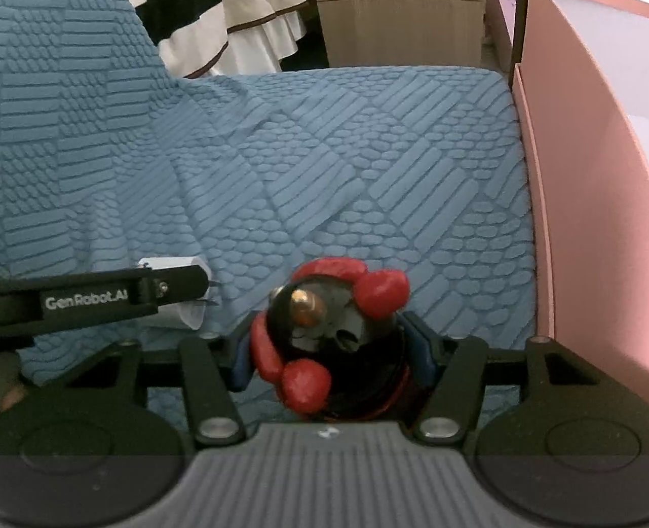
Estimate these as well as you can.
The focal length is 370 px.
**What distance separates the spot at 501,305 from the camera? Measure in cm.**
18.8 cm

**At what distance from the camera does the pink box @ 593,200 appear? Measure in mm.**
120 mm

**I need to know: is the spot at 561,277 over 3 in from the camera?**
yes

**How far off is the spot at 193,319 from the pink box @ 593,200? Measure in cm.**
21.7 cm

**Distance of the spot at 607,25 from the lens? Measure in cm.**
18.8 cm

